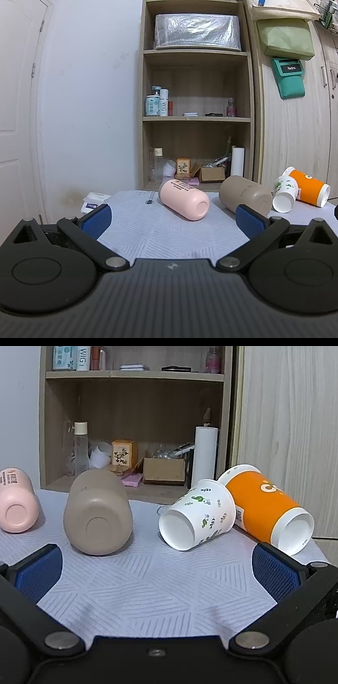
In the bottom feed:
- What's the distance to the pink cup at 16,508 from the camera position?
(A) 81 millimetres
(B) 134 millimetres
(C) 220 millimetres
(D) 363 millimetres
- (D)
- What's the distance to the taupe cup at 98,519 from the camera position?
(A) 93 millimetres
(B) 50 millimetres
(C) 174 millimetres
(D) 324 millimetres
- (D)
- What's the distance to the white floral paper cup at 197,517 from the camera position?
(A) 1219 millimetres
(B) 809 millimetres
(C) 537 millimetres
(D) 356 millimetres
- (D)
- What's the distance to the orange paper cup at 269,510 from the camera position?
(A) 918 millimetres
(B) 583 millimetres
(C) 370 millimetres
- (C)
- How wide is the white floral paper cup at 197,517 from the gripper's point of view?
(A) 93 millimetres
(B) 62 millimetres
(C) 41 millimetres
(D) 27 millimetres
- (B)
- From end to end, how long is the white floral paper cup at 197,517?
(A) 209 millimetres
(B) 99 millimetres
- (B)
